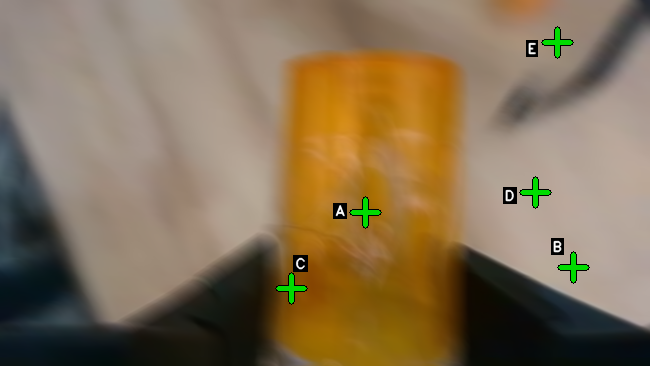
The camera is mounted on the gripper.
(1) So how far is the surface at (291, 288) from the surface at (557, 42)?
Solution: Roughly 40.7 centimeters.
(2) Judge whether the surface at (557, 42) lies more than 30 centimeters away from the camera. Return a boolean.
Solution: True
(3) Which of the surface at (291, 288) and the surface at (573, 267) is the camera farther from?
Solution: The surface at (573, 267), by depth.
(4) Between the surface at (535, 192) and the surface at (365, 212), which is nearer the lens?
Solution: The surface at (365, 212) is the nearer one.
